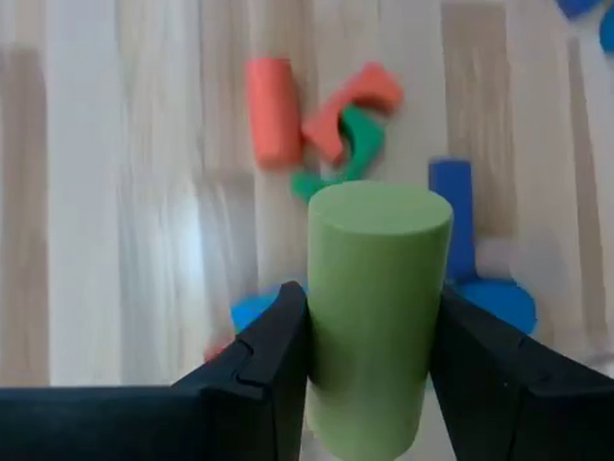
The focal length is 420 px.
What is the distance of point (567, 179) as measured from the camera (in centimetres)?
27.8

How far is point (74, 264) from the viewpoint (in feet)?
0.881

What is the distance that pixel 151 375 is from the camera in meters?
0.266

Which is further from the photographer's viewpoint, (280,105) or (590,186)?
(590,186)

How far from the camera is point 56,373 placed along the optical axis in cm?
26.5

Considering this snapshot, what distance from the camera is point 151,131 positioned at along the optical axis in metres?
0.274

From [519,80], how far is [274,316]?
0.915 ft

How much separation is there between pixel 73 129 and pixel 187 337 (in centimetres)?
15.2

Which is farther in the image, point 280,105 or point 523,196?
point 523,196

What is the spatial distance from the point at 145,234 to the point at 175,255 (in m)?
0.024

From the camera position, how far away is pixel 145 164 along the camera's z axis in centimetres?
27.3

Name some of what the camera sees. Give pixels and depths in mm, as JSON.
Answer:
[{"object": "light green cylinder block", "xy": [374, 307], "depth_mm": 80}]

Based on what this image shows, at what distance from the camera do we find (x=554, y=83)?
28.2 cm

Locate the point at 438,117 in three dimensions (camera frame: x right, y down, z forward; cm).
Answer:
(8.9, -7.7, 27.9)

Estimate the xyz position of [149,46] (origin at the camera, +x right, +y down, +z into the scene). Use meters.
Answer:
(-0.104, -0.121, 0.277)

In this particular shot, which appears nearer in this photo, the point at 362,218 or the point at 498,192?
the point at 362,218

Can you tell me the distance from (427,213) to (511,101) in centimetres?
24.6

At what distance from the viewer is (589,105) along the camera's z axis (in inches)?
11.07
